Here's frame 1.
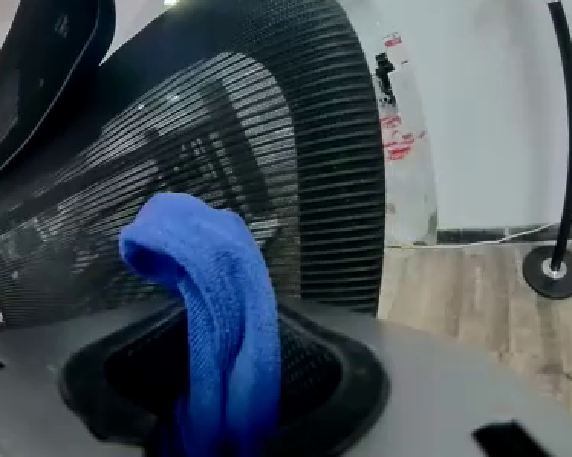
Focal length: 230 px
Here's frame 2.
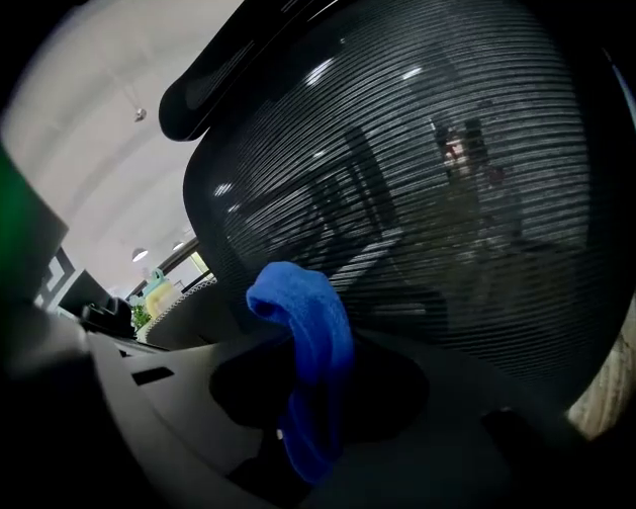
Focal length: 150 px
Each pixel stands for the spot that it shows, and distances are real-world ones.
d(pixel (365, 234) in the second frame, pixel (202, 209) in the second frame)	0.236 m
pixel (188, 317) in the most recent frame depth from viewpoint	0.277 m
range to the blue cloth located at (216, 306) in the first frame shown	0.085 m
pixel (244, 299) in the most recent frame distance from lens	0.206 m
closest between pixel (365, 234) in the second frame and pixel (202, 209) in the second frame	pixel (365, 234) in the second frame
